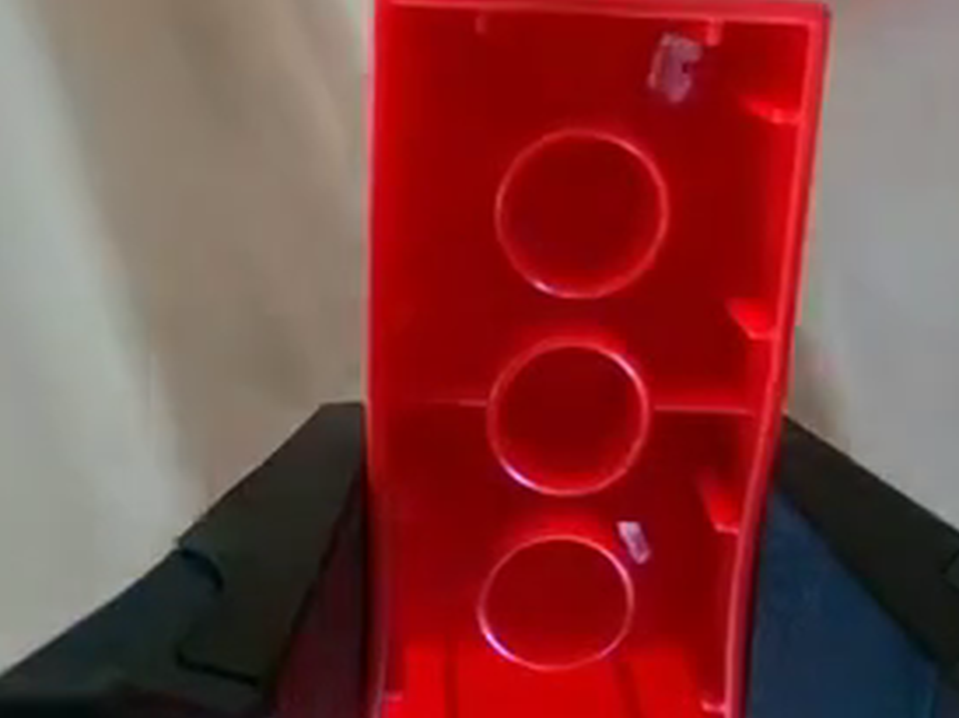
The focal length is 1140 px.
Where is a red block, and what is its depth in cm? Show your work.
Pixel: (589, 120)
Edges: (370, 382), (783, 396)
Size in the image = √((783 - 370)² + (396 - 382)²) = 413 px
Physical size ≈ 3.0 cm
Depth = focal length · physical size / size in the image = 1140 · 3.0 / 413 = 8.3 cm
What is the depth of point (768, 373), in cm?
8.2
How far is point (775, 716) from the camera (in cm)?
8.3
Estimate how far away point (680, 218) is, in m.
0.08
